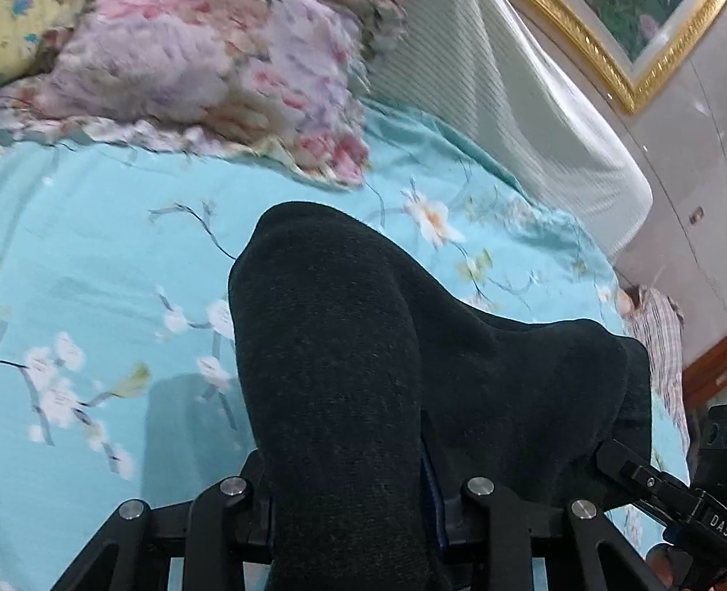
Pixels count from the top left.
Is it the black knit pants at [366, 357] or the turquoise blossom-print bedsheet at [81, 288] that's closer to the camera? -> the black knit pants
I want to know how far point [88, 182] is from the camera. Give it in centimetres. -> ~22.2 cm
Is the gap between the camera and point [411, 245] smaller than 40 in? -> yep
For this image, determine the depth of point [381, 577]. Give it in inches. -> ~2.3 in
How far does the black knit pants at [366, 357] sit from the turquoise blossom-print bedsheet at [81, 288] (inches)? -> ~8.1 in
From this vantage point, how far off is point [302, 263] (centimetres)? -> ~11.6 cm
